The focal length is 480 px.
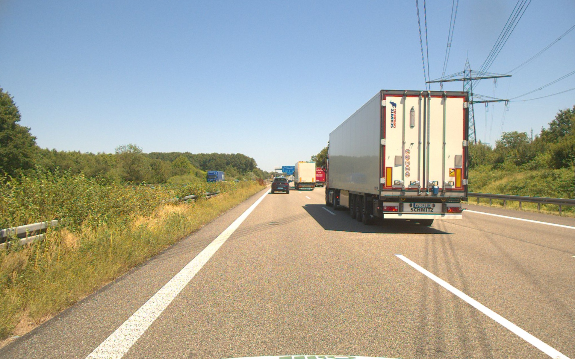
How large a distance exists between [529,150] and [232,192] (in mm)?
30299

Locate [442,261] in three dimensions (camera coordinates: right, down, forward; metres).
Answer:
(2.92, 1.57, 9.41)

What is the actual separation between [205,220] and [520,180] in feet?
91.2

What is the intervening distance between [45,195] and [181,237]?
358cm

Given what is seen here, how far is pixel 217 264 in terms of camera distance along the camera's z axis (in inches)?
346

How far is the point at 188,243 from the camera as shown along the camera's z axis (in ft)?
38.3

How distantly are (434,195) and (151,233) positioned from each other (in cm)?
738

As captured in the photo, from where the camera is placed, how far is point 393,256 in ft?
32.6

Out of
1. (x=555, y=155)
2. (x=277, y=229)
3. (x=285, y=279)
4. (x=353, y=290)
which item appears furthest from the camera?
(x=555, y=155)

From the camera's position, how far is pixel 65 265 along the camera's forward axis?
7.26 metres

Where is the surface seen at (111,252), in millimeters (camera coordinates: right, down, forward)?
(-2985, 1205, 7993)

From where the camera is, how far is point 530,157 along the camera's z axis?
46.4m

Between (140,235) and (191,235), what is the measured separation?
11.7 ft

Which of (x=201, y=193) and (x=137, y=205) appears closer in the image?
(x=137, y=205)

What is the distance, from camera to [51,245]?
283 inches

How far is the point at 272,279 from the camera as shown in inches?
298

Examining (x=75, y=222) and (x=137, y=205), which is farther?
(x=137, y=205)

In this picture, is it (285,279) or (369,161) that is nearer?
(285,279)

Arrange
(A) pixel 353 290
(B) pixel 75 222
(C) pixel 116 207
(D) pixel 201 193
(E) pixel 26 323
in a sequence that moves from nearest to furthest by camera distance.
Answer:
(E) pixel 26 323, (A) pixel 353 290, (B) pixel 75 222, (C) pixel 116 207, (D) pixel 201 193

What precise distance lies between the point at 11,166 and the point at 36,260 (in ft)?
204

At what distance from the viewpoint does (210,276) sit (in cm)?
776

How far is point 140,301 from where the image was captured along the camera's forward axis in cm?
611

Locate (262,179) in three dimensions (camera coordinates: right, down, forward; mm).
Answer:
(-4929, 514, 79980)
